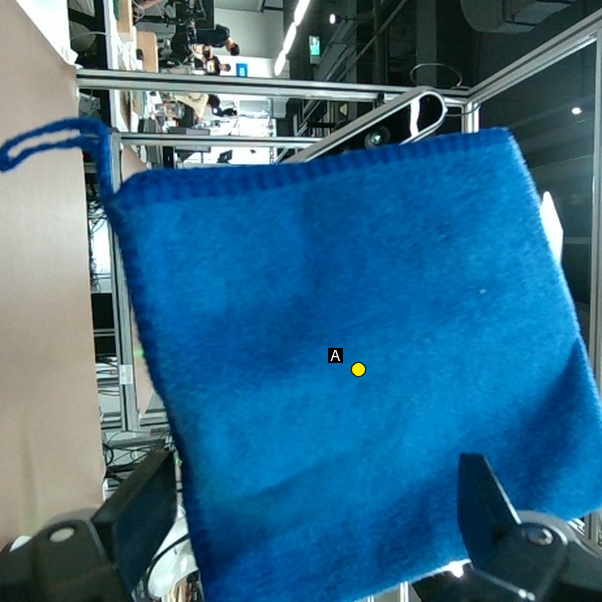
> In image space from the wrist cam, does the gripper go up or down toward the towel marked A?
up
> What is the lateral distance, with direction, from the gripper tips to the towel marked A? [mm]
right by 13
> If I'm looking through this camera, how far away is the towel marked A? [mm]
161
